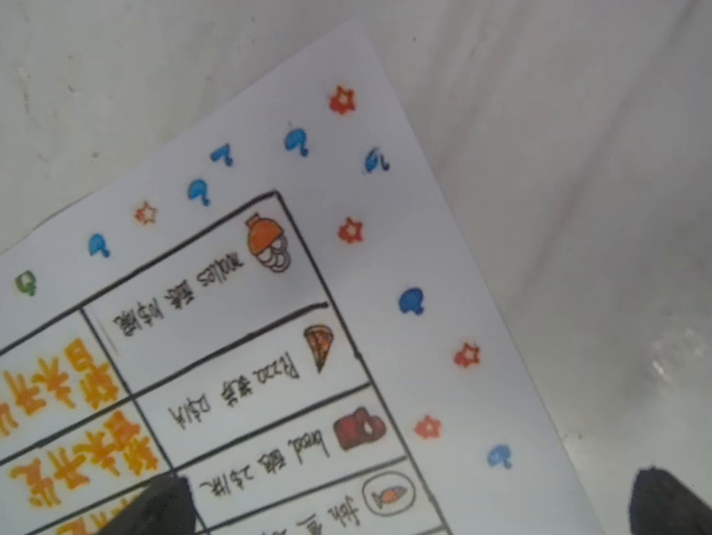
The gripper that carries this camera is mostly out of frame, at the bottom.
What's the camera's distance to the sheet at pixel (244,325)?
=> 135 millimeters
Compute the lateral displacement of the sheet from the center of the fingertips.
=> 47 millimeters to the left
